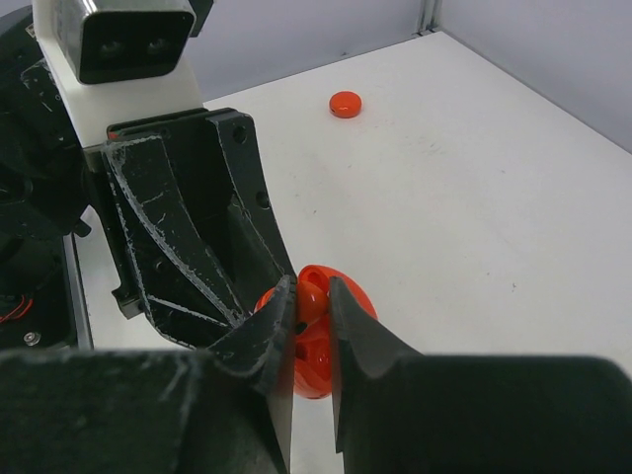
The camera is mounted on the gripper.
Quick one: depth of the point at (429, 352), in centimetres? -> About 36.5 cm
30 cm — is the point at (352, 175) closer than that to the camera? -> No
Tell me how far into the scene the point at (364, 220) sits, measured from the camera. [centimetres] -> About 46.2 cm
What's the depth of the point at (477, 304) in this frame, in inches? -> About 15.5 in
